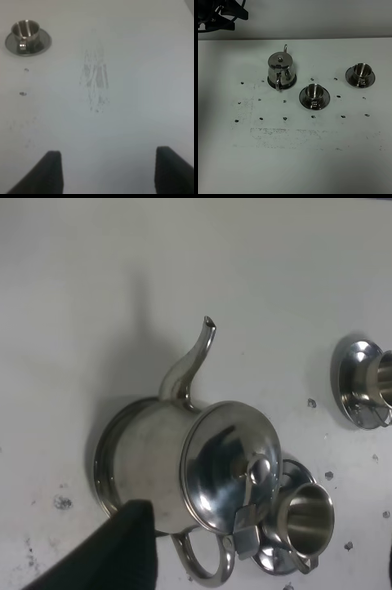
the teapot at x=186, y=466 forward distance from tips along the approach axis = 12.1 cm
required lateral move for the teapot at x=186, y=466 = Left
